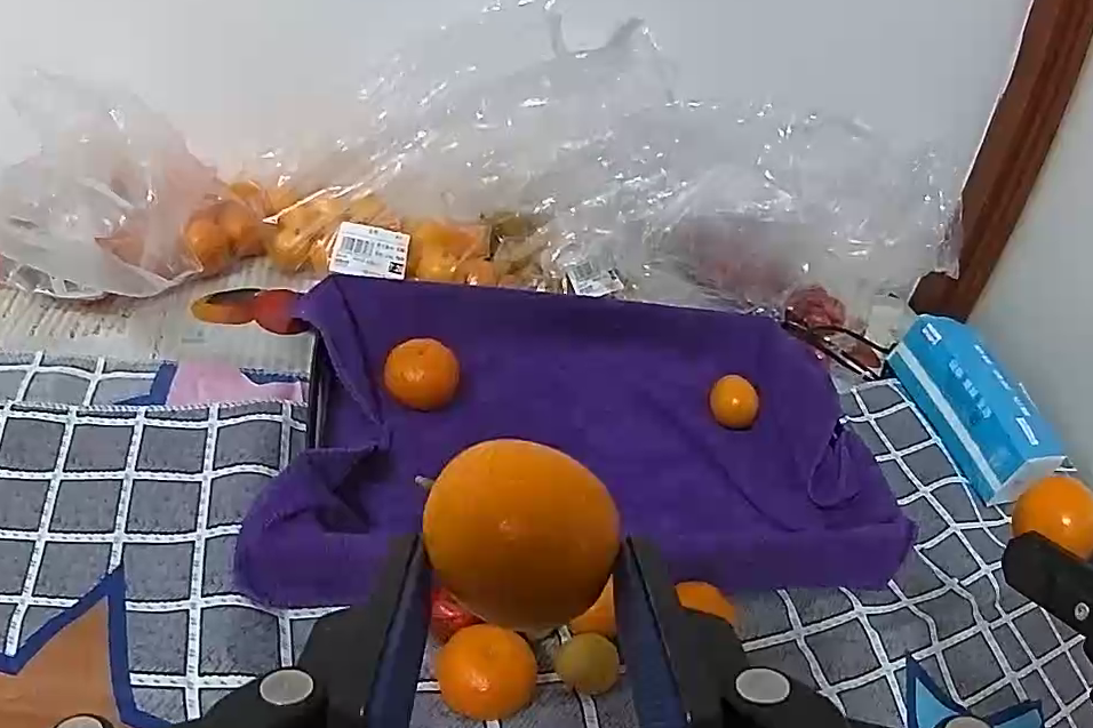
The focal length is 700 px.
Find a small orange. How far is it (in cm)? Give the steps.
Pixel: (421, 373)
Opposite edges: (383, 374), (460, 374)
Size in the image = 460 - 383 = 77 px
Actual size ≈ 4.2 cm
Distance = focal length × actual size / size in the image = 700 × 4.2 / 77 = 38.2 cm
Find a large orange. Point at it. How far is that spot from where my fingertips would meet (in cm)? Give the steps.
Where the fingertips would meet: at (519, 557), depth ≈ 13.1 cm
Large orange: at (523, 533), depth ≈ 10.2 cm
Forward = object depth - fingertip depth = 10.2 - 13.1 = -2.9 cm
Right of the fingertips ≈ 0.1 cm
Down from the fingertips ≈ -1.1 cm
Straight-line distance = √(forward² + right² + down²) = √((-2.9)² + 0.1² + (-1.1)²) = 3.1 cm
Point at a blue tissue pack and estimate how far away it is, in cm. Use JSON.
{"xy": [987, 420], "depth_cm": 43.4}
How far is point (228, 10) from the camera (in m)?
0.433
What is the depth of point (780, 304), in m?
0.517
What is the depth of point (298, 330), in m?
0.432
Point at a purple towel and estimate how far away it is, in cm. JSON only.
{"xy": [790, 502], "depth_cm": 39.9}
